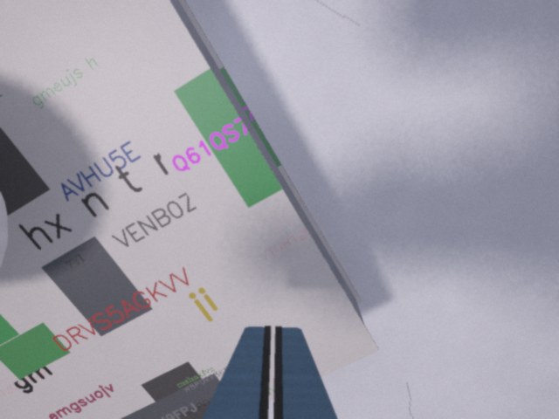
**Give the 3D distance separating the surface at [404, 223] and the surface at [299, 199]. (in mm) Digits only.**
38

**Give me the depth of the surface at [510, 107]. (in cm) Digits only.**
13.1

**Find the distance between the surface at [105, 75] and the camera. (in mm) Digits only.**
100

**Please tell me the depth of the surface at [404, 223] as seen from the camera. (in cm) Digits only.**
14.5

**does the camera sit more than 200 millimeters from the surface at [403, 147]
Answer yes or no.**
no

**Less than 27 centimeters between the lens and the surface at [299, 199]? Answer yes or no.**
yes

